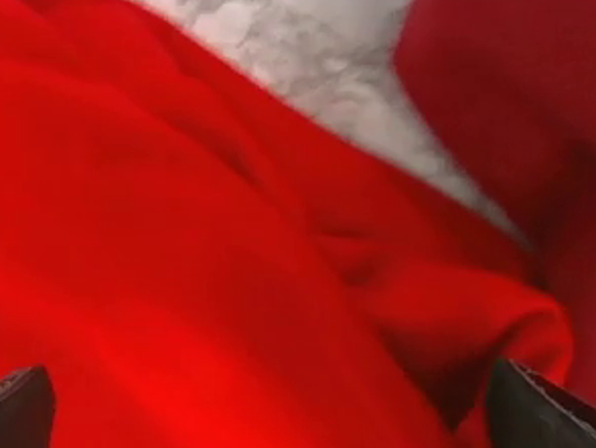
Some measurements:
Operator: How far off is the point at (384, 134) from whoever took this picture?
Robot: 19.3 centimetres
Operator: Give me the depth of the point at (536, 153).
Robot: 15.0 centimetres
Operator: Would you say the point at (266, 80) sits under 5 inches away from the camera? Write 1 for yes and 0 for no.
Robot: 0
